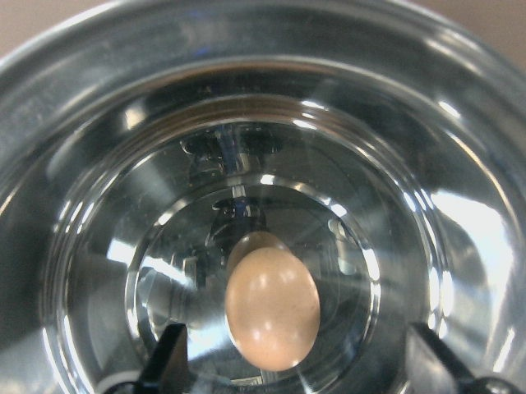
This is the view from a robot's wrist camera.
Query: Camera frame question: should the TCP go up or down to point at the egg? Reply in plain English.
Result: In the gripper's camera frame, the direction toward the egg is up.
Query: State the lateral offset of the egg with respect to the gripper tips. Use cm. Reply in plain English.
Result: The lateral shift required before the jaws line up with the egg is 1.0cm left.
